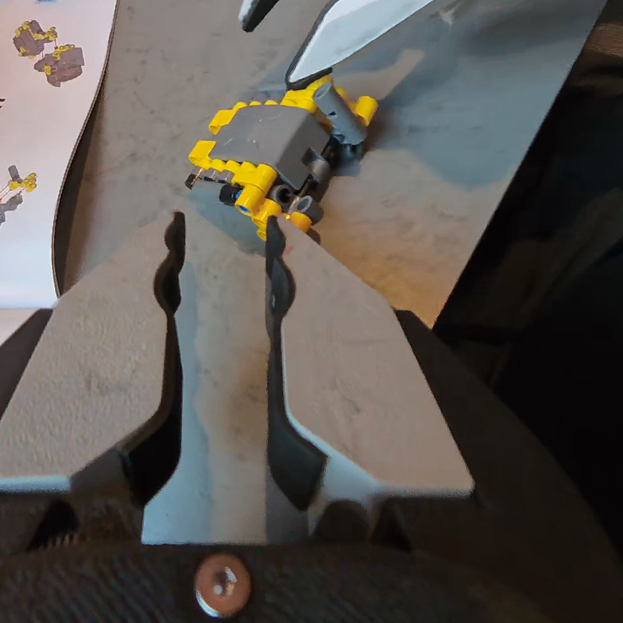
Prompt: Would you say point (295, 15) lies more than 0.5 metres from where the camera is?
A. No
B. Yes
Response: A

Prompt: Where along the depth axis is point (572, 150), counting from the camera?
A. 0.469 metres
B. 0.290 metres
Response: B

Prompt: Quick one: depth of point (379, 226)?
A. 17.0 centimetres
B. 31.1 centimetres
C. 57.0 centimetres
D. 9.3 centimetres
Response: A

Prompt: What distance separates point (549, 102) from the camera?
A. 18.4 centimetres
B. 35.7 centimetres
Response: A

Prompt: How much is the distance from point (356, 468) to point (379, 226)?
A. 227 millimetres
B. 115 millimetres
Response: B

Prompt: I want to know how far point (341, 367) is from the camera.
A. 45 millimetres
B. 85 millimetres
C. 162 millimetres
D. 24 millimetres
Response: B

